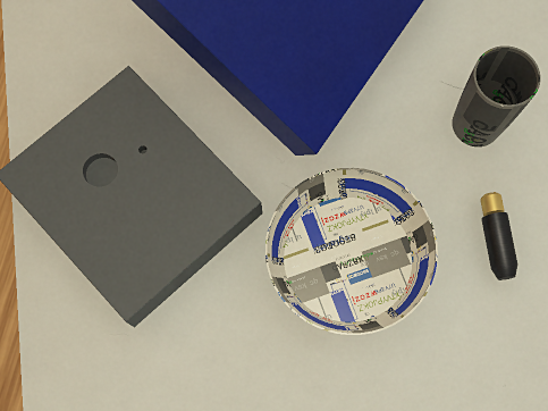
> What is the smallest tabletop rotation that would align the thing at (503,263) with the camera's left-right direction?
roughly 83 deg
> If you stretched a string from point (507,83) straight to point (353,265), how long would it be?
roughly 0.143 meters
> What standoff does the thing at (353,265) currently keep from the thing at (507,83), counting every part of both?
roughly 0.056 meters
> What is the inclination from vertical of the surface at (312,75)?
roughly 56 deg
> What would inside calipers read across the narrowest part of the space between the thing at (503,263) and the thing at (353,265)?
roughly 0.037 meters
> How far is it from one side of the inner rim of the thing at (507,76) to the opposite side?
roughly 0.034 meters
